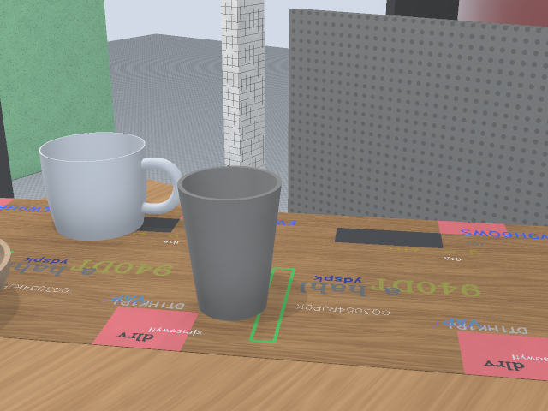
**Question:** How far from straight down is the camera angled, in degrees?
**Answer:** 69 degrees

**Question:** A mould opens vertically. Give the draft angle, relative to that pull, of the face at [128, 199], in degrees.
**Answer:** 5 degrees

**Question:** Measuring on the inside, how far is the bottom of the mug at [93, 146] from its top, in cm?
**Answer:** 7 cm

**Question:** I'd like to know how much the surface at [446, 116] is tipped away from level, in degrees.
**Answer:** 90 degrees

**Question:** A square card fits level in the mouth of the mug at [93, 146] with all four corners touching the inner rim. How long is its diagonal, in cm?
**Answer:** 9 cm

